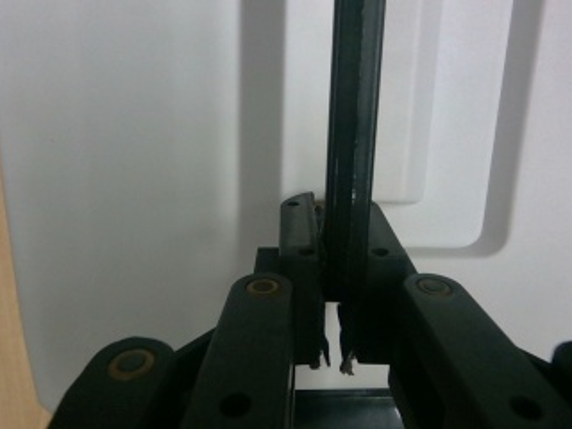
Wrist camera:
[request] Checking: how far is the thin black handle from my camera right now?
[reply] about 7.8 centimetres
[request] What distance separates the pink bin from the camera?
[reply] This image doesn't seem to have a pink bin in it.
